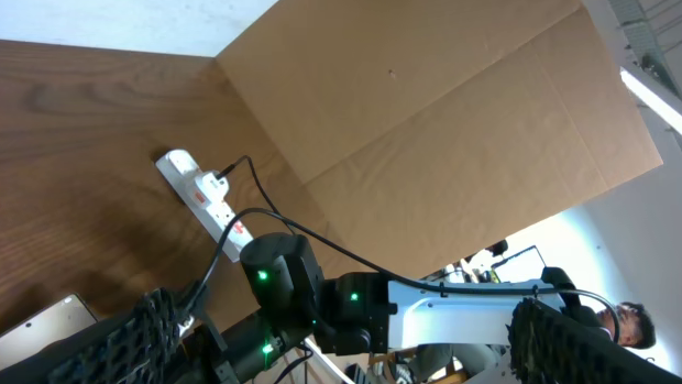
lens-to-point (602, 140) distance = 81 centimeters
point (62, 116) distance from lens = 46 centimeters
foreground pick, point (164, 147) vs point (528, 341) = point (528, 341)
